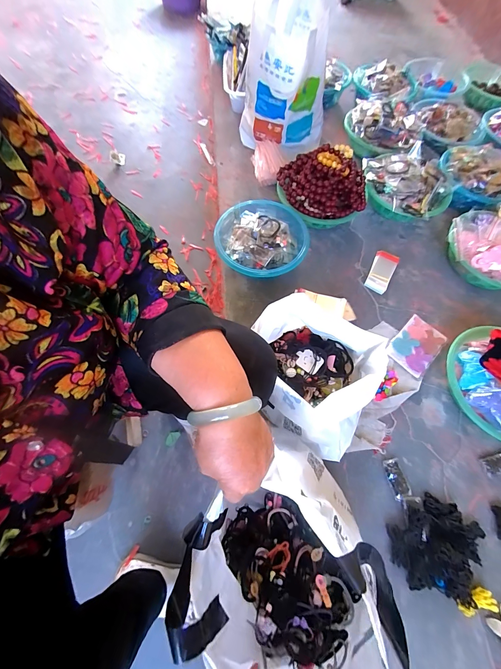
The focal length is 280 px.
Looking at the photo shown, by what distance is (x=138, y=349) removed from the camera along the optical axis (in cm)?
30.6

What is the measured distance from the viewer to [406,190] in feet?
2.453

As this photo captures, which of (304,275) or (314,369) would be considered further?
(304,275)

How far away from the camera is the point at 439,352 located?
2.139 feet

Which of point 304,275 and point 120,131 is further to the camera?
point 120,131

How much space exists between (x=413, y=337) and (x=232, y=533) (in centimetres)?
56.3

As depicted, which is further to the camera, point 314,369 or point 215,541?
point 314,369

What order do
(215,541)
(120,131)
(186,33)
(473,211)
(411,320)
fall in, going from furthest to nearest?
(186,33)
(120,131)
(473,211)
(411,320)
(215,541)

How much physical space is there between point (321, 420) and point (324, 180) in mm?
564

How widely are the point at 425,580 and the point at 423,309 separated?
54.0 cm

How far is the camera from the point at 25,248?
0.183 m

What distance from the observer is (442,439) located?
579mm

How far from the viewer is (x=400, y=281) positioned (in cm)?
73.0

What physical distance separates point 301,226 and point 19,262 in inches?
24.93

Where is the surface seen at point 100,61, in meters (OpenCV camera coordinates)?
(-0.817, -1.484, 1.522)

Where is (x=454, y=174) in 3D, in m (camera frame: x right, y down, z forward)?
(0.571, -0.449, 0.782)

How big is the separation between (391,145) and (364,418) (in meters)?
0.797

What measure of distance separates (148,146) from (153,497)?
133.3 cm

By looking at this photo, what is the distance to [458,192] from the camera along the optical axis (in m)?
0.767

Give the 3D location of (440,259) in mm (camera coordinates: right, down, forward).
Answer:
(520, -205, 762)

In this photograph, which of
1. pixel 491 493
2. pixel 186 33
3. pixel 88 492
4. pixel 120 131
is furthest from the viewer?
pixel 186 33

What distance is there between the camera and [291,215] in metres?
0.706

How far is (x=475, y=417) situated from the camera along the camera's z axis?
21.44 inches
